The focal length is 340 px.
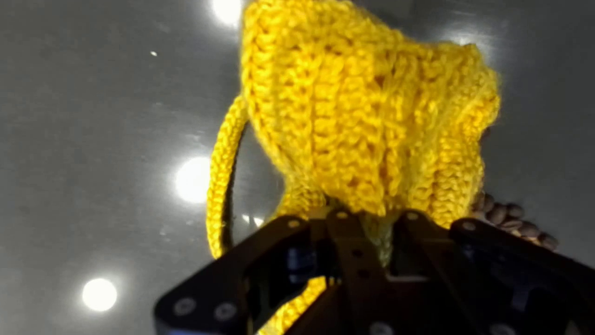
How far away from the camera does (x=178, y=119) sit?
209 mm

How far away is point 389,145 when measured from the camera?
132 mm

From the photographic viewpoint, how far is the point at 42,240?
0.22m

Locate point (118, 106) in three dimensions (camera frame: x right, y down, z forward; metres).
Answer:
(-0.111, -0.038, 0.210)

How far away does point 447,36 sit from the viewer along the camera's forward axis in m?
0.20

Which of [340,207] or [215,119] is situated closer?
[340,207]

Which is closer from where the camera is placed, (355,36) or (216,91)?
(355,36)

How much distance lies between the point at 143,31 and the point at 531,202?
252 millimetres

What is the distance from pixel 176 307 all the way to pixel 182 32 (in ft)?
0.56

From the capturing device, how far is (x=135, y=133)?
211mm

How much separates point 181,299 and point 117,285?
170mm

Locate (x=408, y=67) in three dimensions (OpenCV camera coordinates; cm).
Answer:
(4.3, -3.9, 13.2)

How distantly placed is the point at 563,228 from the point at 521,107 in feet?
0.25

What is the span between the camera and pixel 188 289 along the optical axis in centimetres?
8.9

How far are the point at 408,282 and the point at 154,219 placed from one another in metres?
0.17

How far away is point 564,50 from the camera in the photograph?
0.19 meters

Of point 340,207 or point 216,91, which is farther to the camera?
point 216,91

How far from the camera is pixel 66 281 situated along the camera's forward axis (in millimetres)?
226

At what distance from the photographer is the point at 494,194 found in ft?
0.67

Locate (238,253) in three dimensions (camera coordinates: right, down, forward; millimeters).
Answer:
(-18, 26, 103)
